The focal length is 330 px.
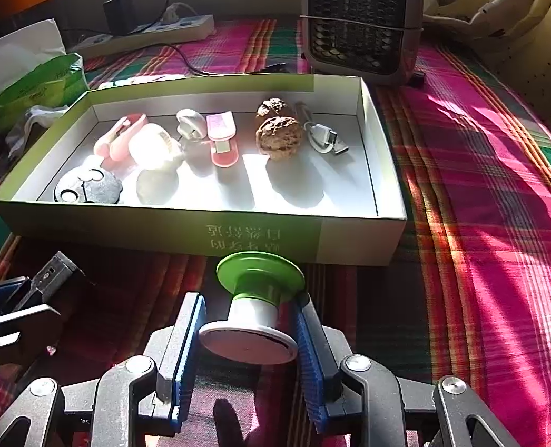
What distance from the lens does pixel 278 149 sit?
7.77 inches

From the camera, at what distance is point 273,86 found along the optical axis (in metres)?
0.234

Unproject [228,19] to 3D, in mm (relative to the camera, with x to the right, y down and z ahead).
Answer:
(-78, -377, 508)

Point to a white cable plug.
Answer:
[325, 139]

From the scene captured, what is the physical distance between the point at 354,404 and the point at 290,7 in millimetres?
636

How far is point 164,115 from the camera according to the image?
25.8cm

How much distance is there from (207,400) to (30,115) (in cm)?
32.9

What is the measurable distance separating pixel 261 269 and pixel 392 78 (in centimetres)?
24.8

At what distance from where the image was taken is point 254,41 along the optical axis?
0.399 meters

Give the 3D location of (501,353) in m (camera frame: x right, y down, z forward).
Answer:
(0.112, 0.062, 0.121)

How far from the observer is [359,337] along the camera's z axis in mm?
134

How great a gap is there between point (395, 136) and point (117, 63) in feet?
1.295

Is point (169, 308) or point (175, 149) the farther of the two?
point (175, 149)

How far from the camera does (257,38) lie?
16.07 inches

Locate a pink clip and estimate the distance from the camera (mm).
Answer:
(223, 139), 190 mm

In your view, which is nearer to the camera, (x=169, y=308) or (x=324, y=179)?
(x=169, y=308)

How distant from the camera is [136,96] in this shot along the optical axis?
246 millimetres

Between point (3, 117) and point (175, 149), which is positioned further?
point (3, 117)

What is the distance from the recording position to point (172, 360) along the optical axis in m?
0.078
